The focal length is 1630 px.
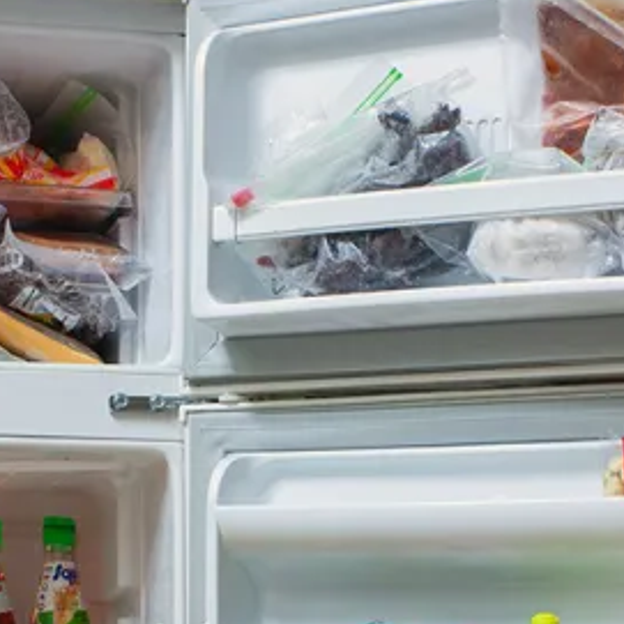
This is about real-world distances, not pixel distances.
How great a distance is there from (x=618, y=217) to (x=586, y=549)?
0.91 feet

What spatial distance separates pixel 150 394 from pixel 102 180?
0.26 m

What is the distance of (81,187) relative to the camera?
166 centimetres

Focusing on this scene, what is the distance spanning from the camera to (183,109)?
62.7 inches

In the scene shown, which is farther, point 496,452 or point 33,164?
point 33,164

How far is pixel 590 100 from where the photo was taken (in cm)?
140

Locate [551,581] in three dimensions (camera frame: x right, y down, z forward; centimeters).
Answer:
(21, 24, 143)

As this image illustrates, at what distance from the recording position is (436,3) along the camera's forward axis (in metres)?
1.46

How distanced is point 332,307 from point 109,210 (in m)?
0.41

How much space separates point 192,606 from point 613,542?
0.38 m

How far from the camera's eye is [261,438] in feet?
4.83

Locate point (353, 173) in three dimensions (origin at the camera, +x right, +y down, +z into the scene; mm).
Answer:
(35, -119, 1435)

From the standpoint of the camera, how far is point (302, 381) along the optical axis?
4.77 ft

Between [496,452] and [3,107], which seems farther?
[3,107]

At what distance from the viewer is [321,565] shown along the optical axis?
1481mm

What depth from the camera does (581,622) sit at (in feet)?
4.65

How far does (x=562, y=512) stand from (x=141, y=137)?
640 mm

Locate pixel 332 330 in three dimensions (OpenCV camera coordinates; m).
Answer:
(0.02, 0.02, 1.43)

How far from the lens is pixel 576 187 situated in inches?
51.5

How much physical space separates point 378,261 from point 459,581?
0.30 m
